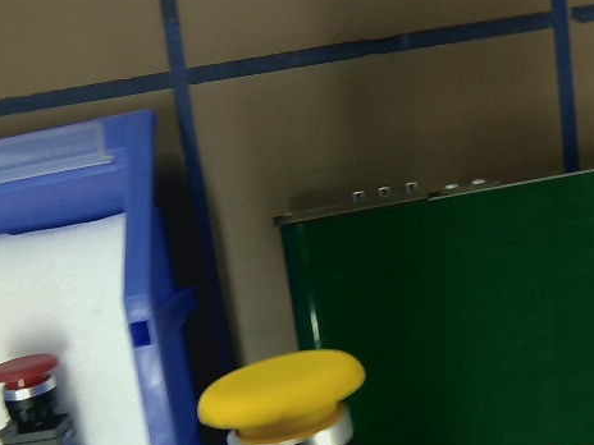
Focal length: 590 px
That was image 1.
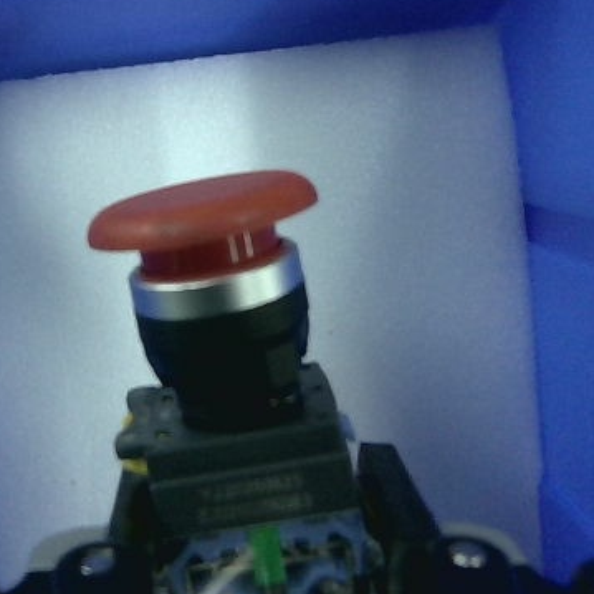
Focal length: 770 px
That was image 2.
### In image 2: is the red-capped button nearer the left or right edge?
left

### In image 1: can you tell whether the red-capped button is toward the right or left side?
left

